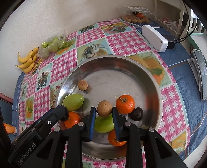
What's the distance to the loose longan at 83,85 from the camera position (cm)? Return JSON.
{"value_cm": 18.2}

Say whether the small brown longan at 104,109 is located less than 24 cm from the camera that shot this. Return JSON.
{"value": true}

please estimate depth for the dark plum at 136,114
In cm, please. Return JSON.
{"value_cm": 13.4}

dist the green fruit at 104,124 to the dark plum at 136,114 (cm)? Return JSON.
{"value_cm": 6.2}

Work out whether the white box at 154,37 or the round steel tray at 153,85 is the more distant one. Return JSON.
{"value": "white box"}

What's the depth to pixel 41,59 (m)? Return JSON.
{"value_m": 0.359}

